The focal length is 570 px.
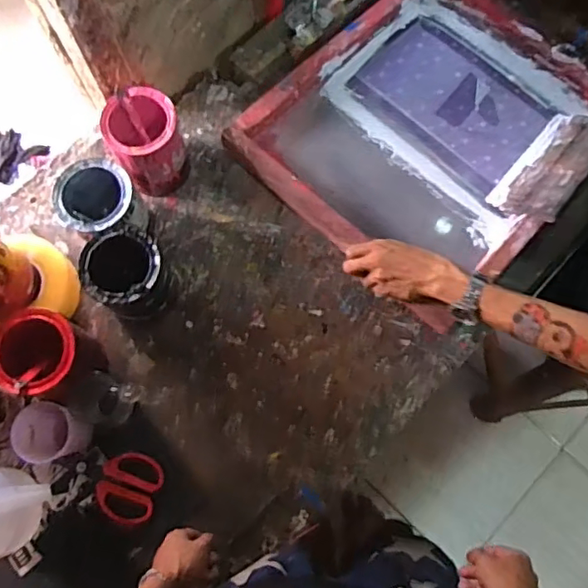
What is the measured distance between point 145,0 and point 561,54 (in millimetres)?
706

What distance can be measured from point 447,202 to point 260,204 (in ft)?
1.008

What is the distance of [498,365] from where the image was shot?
52.97 inches

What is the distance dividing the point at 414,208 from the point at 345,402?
1.080 feet

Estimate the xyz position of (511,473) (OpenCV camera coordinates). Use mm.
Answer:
(538, 445, 1416)

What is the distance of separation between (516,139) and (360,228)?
326 millimetres

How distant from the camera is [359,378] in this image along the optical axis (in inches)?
34.37

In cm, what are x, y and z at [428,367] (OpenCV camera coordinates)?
(20.5, 11.2, 87.1)

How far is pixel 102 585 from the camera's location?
0.777 m

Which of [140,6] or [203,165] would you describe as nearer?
[140,6]

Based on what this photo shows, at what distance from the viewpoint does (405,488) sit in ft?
4.607

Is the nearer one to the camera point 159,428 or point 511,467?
point 159,428

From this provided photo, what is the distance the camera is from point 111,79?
93.7 cm

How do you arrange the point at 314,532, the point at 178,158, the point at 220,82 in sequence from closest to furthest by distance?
1. the point at 314,532
2. the point at 178,158
3. the point at 220,82

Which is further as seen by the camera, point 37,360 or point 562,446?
point 562,446

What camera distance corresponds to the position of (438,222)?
3.019 ft

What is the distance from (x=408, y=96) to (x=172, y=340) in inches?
22.49

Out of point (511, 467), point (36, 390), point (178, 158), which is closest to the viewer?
point (36, 390)

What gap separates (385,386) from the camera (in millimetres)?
869

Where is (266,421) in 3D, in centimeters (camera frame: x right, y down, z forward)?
(-4.2, 19.0, 85.5)

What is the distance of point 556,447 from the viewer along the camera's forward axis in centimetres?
142.4

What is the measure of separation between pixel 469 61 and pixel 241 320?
2.027 ft

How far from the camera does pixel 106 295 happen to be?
76.0 cm
